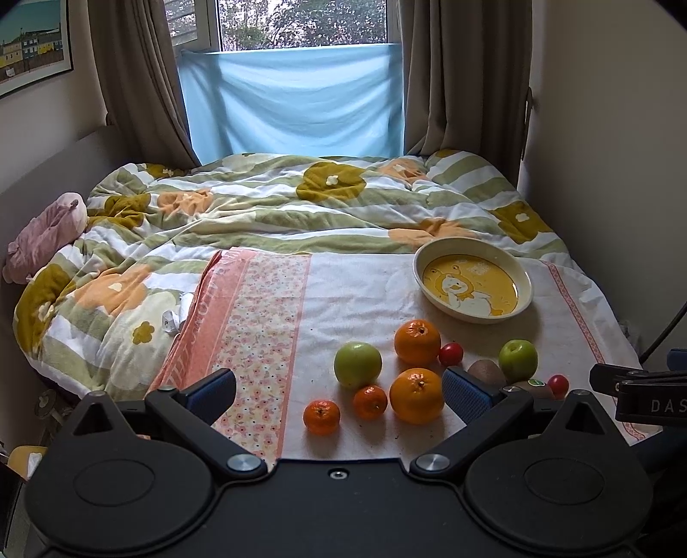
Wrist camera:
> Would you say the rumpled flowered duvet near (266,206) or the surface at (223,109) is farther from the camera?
Of the rumpled flowered duvet near (266,206) and the surface at (223,109), the camera is farther from the surface at (223,109).
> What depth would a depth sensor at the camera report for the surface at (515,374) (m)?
The surface at (515,374) lies at roughly 0.334 meters from the camera.
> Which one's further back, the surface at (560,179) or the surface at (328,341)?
Of the surface at (560,179) and the surface at (328,341), the one with the larger depth is the surface at (560,179).
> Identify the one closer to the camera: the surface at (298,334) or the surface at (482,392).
Comparing the surface at (298,334) and the surface at (482,392), the smaller distance from the camera belongs to the surface at (482,392).
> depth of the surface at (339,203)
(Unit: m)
Relative to the camera, the surface at (339,203) sits at a depth of 1.032 meters.
